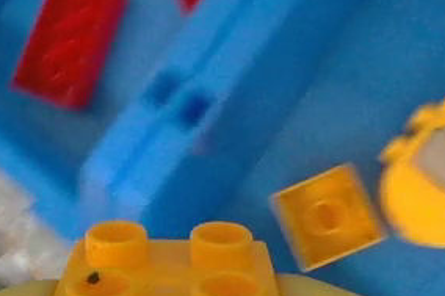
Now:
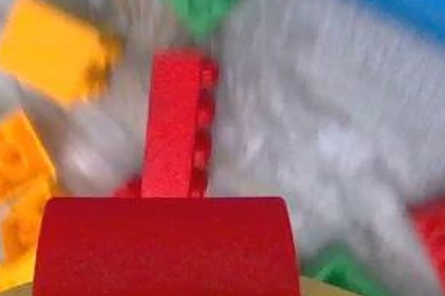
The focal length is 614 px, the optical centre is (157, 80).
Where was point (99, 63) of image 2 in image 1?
out of view
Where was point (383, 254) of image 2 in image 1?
out of view
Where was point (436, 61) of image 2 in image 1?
out of view
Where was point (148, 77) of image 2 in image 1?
out of view
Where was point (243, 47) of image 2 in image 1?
out of view
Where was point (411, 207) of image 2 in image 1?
out of view
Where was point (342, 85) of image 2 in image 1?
out of view
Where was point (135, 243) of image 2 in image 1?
moved
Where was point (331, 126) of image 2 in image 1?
out of view
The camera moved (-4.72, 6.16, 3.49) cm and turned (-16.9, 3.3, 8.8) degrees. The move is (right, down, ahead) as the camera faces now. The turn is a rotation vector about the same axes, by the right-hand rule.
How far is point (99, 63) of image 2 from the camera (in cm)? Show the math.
Same point in image 1: out of view, so can't triangulate
Estimated depth: about 24.6 cm
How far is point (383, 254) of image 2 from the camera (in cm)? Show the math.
Same point in image 1: out of view, so can't triangulate
Estimated depth: about 25.6 cm
